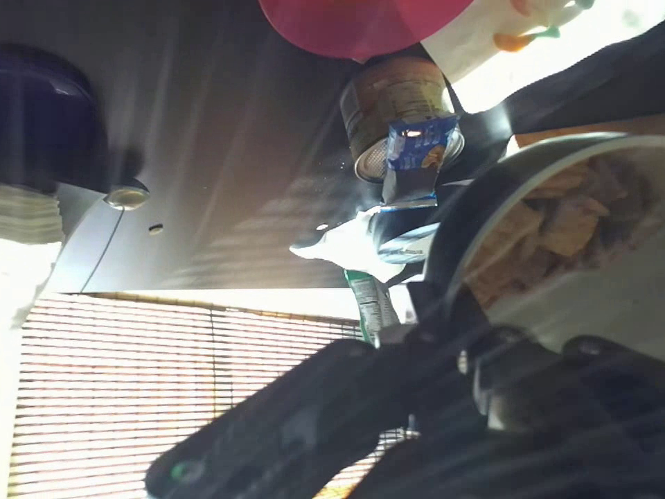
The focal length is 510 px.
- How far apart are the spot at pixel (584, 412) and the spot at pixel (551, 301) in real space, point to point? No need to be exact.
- Close to 11 cm.
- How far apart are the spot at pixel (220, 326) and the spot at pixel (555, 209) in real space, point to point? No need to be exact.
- Close to 144 cm.
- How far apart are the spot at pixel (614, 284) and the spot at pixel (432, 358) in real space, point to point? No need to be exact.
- Close to 11 cm.
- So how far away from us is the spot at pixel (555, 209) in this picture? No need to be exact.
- Looks like 17 cm.
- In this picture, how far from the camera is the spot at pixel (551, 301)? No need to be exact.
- I'd estimate 19 cm.
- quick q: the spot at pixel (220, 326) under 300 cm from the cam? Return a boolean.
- true
